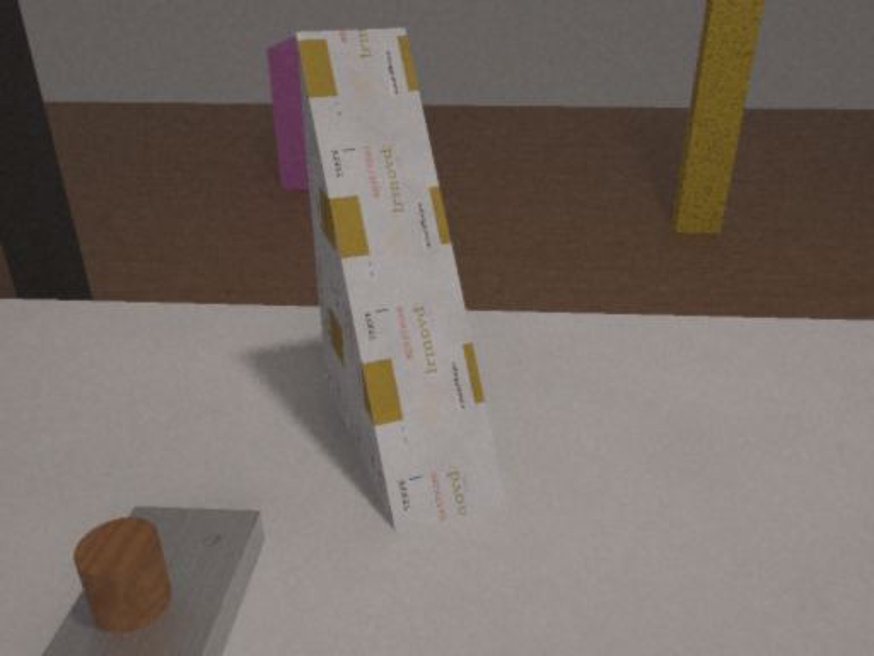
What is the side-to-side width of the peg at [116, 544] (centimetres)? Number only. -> 2.2
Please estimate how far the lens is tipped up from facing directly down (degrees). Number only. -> 62
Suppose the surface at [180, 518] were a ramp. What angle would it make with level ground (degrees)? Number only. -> 0
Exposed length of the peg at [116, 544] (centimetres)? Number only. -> 2.3
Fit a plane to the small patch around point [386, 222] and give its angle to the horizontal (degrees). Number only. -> 56
